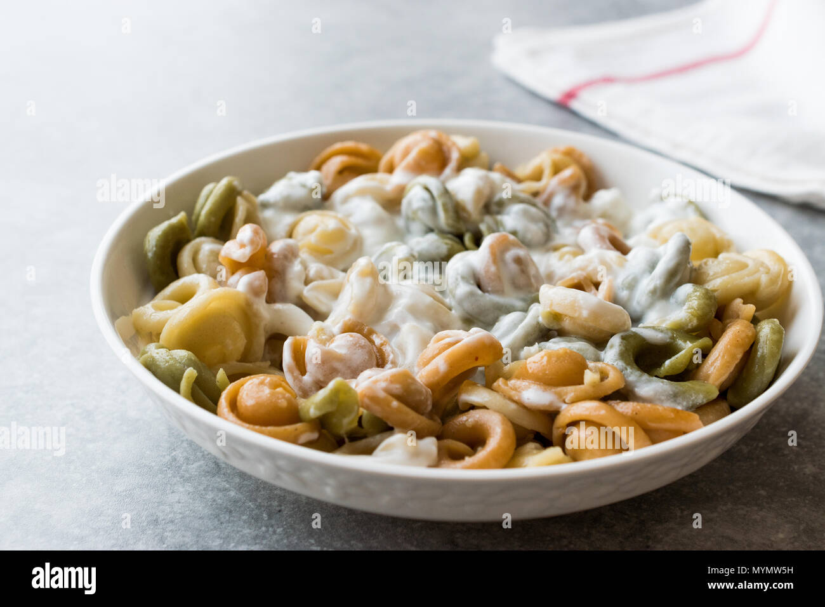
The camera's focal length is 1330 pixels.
1. depth of the pasta with sauce at (455, 308)
(a) 56.3 cm
(b) 28.2 cm
(c) 39.8 cm
(c) 39.8 cm
2. Work out how long the pasta with sauce at (455, 308) is.
(a) 4.9 cm
(b) 9.8 cm
(c) 19.4 cm
(d) 2.5 cm
(c) 19.4 cm
3. Please estimate the real-world length of the textured bowl exterior, taking its longest visible dimension.
(a) 32.7 cm
(b) 59.5 cm
(c) 9.9 cm
(d) 17.9 cm
(d) 17.9 cm
4. Could you work out the distance between the textured bowl exterior at (448, 482) and the pasta with sauce at (455, 308)?
(a) 9.0 cm
(b) 19.6 cm
(a) 9.0 cm
